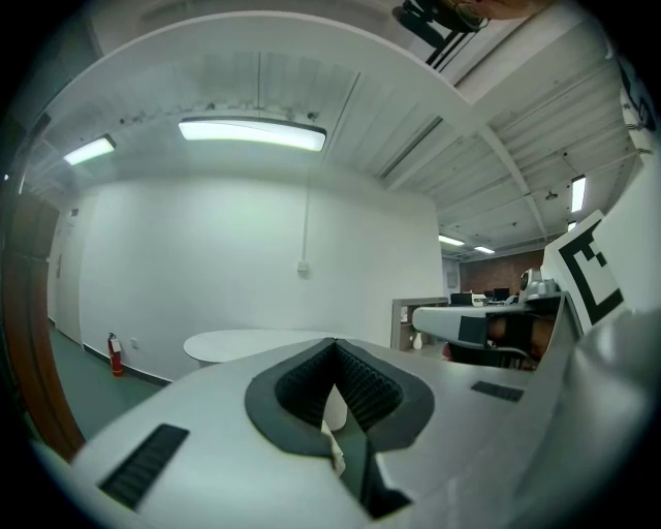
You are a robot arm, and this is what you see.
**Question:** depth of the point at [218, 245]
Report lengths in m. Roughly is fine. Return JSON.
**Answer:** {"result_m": 1.4}

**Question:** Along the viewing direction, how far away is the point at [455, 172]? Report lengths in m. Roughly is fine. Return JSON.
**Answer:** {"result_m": 1.7}

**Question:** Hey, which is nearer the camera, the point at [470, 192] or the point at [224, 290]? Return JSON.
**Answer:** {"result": "point at [224, 290]"}

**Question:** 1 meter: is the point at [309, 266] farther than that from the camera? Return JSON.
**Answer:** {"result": true}

